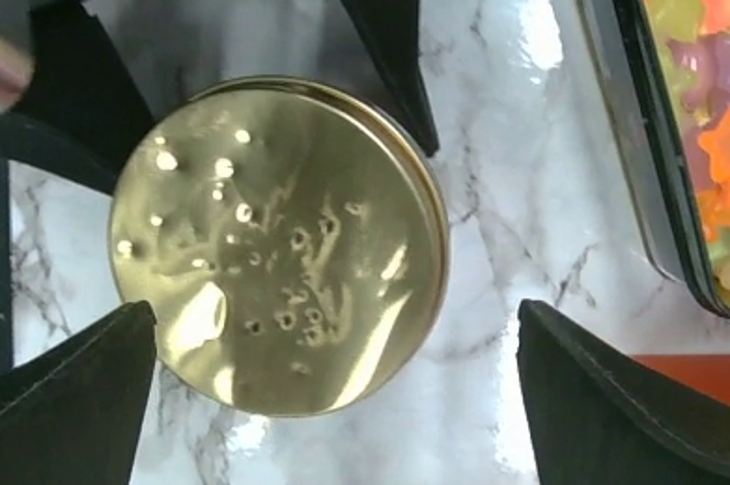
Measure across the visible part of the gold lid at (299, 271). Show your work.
Physical size ≈ 8.0 cm
Opposite edges: (192, 101), (373, 388)
Size in the image = √((373 − 192)² + (388 − 101)²) = 339 px
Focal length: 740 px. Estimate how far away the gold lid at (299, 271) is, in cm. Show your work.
Distance from the camera = focal length × physical size ÷ size in the image = 740 × 8.0 ÷ 339 = 17.5 cm
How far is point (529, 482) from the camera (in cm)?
24.8
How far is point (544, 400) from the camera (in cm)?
12.7
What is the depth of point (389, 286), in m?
0.171
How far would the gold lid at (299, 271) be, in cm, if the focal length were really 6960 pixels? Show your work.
Distance from the camera = focal length × physical size ÷ size in the image = 6960 × 8.0 ÷ 339 = 164.2 cm
